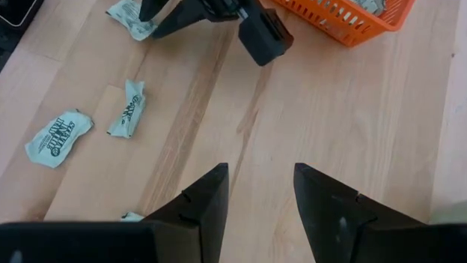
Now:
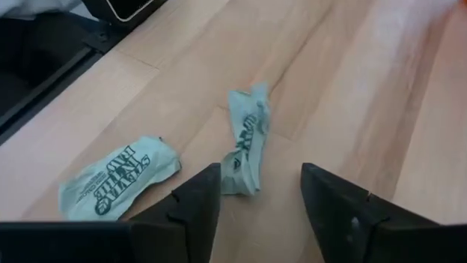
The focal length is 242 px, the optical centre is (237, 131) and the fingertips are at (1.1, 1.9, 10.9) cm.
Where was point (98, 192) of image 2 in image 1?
[49, 145]
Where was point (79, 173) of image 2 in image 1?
[34, 138]
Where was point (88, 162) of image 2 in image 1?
[37, 130]
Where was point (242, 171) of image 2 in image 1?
[124, 127]
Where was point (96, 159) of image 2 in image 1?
[41, 128]
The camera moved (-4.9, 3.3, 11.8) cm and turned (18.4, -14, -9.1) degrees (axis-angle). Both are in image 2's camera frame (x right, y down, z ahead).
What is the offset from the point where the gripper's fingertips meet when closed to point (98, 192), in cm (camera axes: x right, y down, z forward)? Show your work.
Same point in image 1: (49, 145)
Lens distortion: small
With the camera's turn undone = (49, 145) rotated by (-18.4, 14, 9.1) degrees = (118, 196)
Disparity in x = 118 − 98 = 20 px
Pixels from centre = 118 − 237 = -119 px
Depth = (focal length × move right − pixels from centre × move ahead) ÷ disparity = (242 × (-4.9) − (-119) × 11.8) ÷ 20 = (-1185.8 − (-1404.2)) ÷ 20 = 218.4 ÷ 20 = 10.9 cm
Right of the camera = (x − centre x) × depth ÷ focal length = (98 − 237) × 10.9 ÷ 242 = -6.3 cm
Down from the camera = (y − centre y) × depth ÷ focal length = (192 − 131) × 10.9 ÷ 242 = 2.7 cm
From the fingertips = (right, down, depth) − fingertips = (-6.3, 2.7, 10.9) − (1.1, 1.9, 10.9) = (-7.4, 0.8, 0.0) cm
Is that point where the fingertips would close? no
